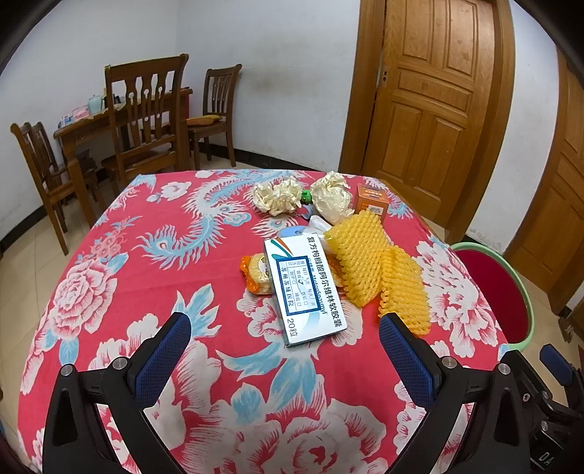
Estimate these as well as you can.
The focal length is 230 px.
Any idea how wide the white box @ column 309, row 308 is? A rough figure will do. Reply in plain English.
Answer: The white box @ column 309, row 308 has a width of 2 inches.
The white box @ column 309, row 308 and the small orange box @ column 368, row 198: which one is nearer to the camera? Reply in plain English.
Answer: When the white box @ column 309, row 308 and the small orange box @ column 368, row 198 are compared by distance to the camera, the closer is the white box.
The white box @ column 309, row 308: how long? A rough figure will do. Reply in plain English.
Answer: Physically, the white box @ column 309, row 308 is about 3 inches in length.
